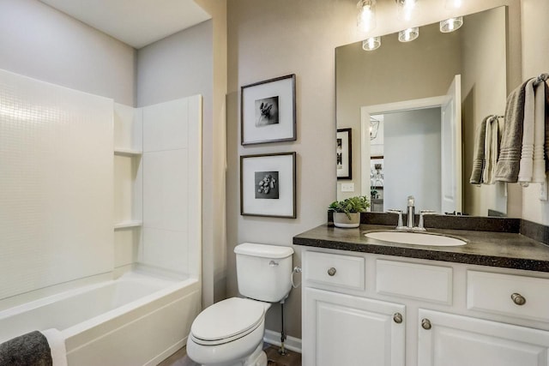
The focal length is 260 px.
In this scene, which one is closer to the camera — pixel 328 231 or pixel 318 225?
pixel 328 231

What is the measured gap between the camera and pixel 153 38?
7.59 feet

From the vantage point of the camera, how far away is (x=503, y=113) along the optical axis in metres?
1.34

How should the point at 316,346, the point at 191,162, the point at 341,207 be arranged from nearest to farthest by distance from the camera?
the point at 316,346 → the point at 341,207 → the point at 191,162

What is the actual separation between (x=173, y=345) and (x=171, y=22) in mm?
2416

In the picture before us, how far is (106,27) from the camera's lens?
2.16m

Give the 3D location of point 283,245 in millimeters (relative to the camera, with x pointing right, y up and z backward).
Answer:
(66, -458, -1931)

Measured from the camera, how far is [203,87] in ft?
6.81

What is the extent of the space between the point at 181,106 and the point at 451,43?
1882 millimetres

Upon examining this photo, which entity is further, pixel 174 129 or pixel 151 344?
pixel 174 129

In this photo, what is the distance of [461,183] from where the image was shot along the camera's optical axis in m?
1.46

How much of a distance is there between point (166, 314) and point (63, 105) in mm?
1630

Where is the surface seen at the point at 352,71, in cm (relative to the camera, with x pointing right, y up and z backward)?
(51, 72, -171)

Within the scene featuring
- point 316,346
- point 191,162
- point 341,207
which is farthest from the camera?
point 191,162

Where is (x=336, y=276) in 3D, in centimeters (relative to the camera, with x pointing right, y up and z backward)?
(29, -43, -121)

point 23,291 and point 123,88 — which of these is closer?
point 23,291

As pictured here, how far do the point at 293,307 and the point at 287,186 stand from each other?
2.84ft

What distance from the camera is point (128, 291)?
7.10 ft

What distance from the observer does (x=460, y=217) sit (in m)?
1.46

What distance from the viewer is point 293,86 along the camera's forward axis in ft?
6.10

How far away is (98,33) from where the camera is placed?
221 centimetres

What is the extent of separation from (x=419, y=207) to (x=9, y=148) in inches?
99.5

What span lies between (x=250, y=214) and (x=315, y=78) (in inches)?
43.3
